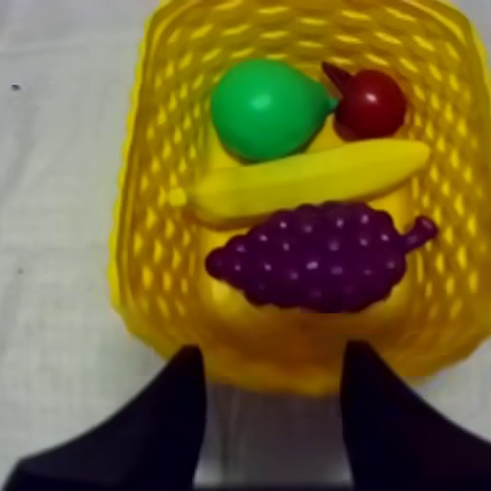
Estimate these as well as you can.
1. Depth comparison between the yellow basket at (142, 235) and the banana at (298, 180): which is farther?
the banana
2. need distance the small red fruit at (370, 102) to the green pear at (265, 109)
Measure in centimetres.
around 6.7cm
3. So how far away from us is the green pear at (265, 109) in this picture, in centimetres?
around 28.7cm
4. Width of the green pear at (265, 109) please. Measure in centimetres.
around 6.8cm
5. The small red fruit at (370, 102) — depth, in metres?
around 0.306m
